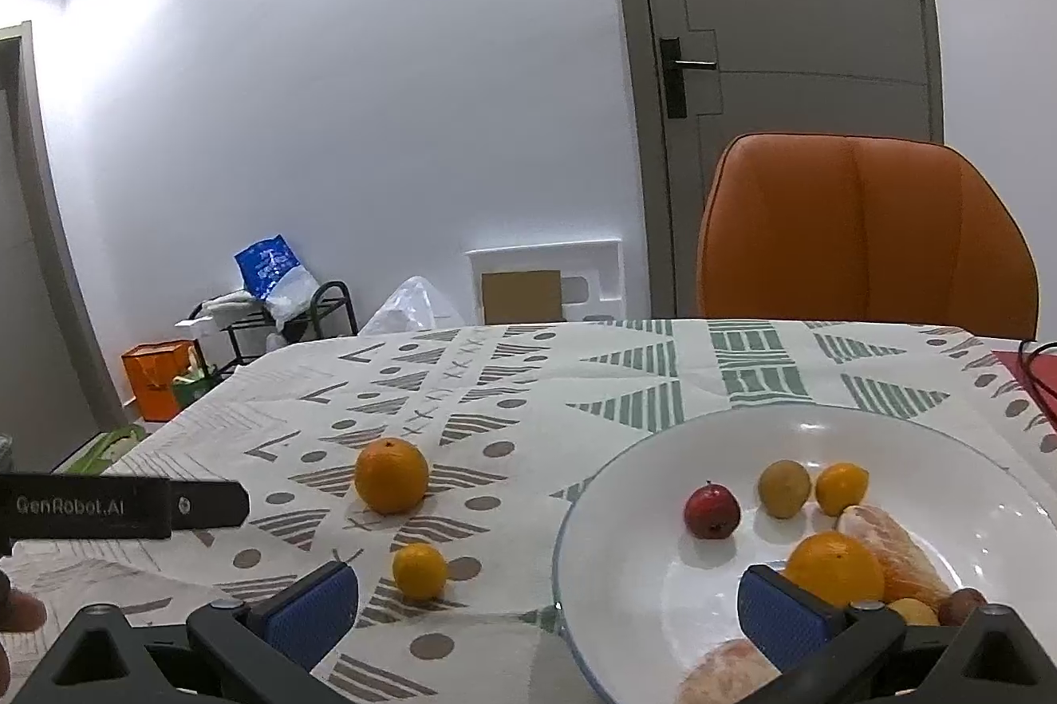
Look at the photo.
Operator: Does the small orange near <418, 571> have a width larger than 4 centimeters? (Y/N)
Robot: N
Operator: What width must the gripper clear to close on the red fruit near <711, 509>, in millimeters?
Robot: ~25 millimeters
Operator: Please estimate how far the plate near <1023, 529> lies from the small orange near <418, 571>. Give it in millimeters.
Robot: ~261 millimeters
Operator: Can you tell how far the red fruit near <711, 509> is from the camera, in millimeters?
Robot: ~248 millimeters
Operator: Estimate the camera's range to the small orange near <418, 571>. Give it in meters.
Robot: ~0.247 meters
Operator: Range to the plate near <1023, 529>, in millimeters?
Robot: ~185 millimeters
